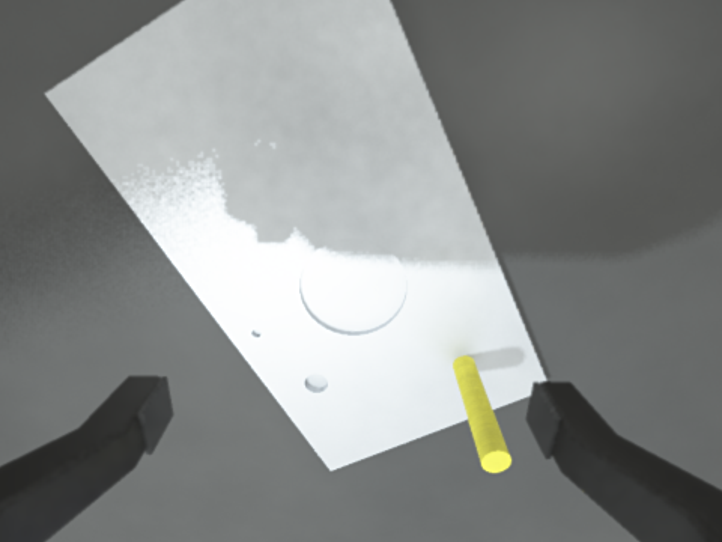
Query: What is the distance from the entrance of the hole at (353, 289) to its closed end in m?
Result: 0.003m
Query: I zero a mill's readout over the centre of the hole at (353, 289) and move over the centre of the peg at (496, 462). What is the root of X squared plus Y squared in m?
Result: 0.061m
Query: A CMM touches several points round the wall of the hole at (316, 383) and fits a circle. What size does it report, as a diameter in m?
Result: 0.011m
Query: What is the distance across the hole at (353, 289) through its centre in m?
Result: 0.044m
